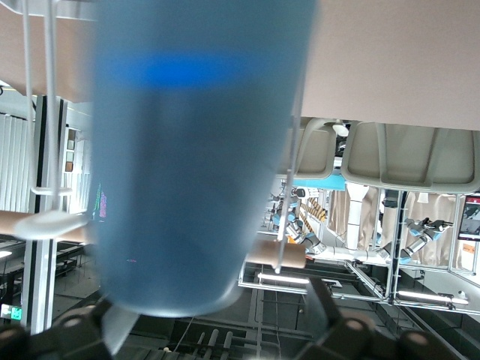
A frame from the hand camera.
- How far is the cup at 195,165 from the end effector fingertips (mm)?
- ~102mm
